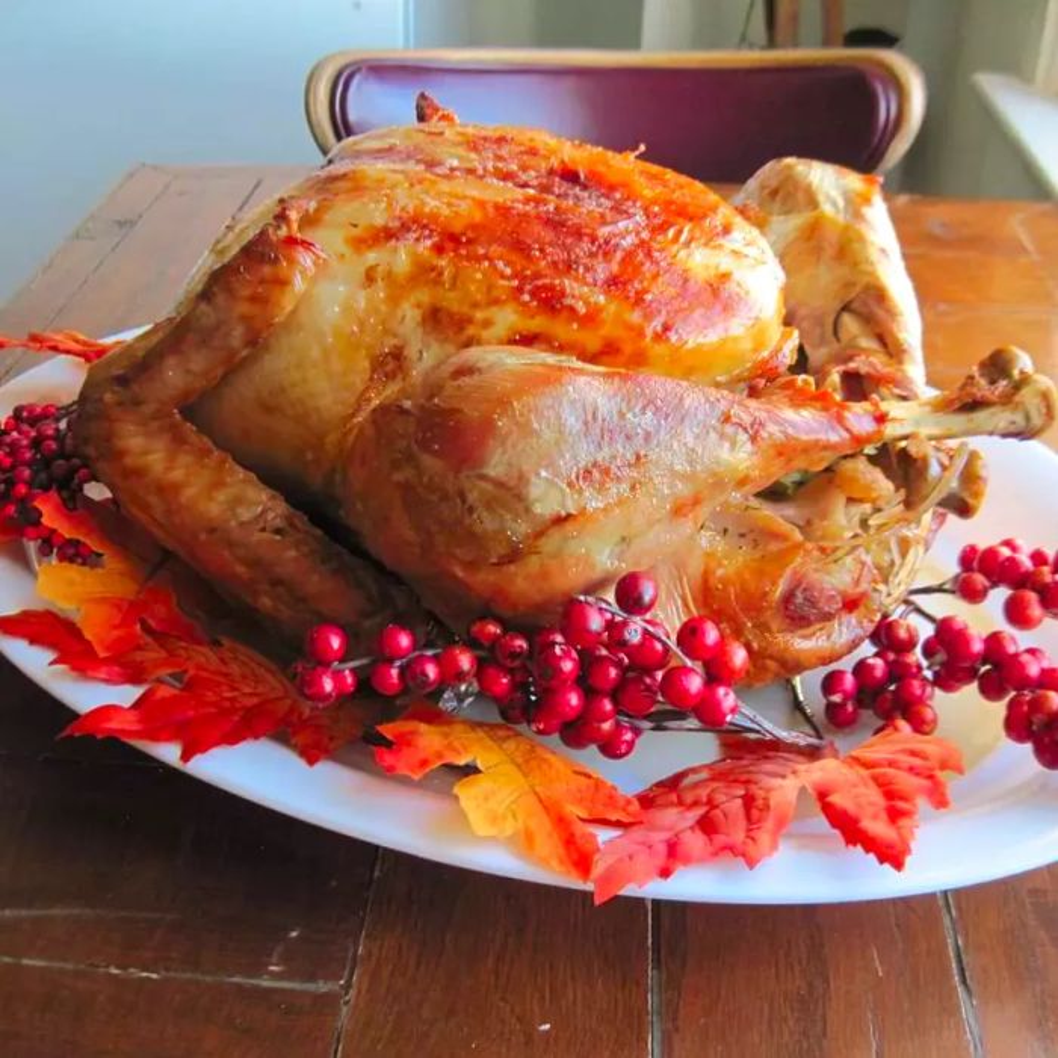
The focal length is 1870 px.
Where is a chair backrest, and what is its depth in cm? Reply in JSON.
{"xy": [646, 103], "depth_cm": 138.0}
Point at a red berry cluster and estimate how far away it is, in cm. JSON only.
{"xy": [553, 668], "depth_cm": 64.8}
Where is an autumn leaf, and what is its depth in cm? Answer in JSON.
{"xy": [770, 801], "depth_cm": 63.9}
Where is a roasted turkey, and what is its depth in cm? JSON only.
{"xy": [553, 395], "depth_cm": 66.4}
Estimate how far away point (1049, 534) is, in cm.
85.3
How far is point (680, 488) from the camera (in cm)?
67.9
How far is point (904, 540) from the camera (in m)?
0.747
